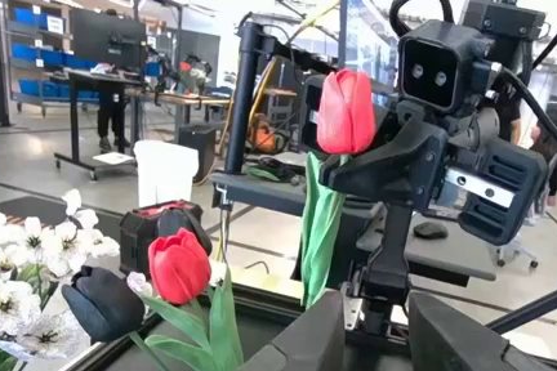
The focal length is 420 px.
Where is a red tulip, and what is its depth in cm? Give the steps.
Location: (177, 256)
Endpoints: (166, 237), (192, 297)
Span in the image = sqrt((192 - 166)**2 + (297 - 237)**2) = 65 px
Real span ~ 4.2 cm
Distance from the camera = focal length * real span / span in the image = 420 * 4.2 / 65 = 27.1 cm
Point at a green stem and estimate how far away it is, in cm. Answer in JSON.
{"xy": [134, 334], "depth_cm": 25.7}
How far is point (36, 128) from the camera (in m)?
5.19
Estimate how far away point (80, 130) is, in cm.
478.6
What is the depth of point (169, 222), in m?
0.29
